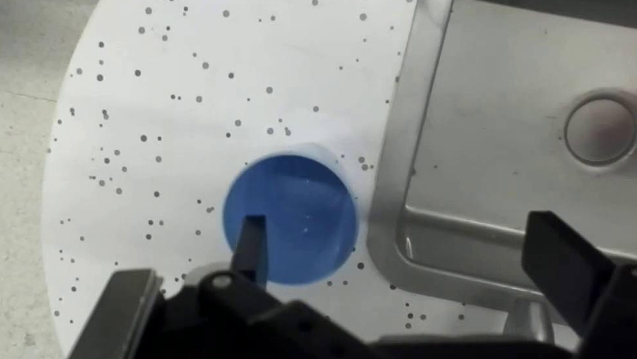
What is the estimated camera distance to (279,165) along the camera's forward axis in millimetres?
151

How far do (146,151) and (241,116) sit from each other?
51 mm

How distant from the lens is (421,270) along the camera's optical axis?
0.219 m

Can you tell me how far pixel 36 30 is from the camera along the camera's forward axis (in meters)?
0.796

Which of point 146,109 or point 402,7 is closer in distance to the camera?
point 402,7

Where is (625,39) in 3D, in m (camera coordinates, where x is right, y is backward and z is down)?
(0.168, -0.261, -0.077)

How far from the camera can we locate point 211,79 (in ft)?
0.720

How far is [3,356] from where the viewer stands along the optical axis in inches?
36.00

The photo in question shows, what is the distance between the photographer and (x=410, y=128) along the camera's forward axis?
0.691ft

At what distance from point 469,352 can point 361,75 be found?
0.147 m

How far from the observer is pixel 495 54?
26.7cm

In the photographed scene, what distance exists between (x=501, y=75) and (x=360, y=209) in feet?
0.398

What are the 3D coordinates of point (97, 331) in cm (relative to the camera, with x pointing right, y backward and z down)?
(-4.1, -9.0, 2.9)

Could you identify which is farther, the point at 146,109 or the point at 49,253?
the point at 49,253

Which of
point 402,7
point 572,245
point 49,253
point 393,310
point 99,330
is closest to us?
point 99,330

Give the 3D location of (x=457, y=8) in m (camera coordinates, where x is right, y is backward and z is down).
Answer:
(0.077, -0.264, -0.095)

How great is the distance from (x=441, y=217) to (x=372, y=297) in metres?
0.079

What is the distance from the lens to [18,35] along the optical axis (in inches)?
31.52

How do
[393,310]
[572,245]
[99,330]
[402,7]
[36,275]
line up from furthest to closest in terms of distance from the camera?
[36,275] → [393,310] → [402,7] → [572,245] → [99,330]

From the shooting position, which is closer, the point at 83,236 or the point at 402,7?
the point at 402,7

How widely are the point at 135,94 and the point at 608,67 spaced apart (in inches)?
9.90

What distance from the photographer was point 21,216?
2.816 ft

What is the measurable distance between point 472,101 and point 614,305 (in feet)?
0.644
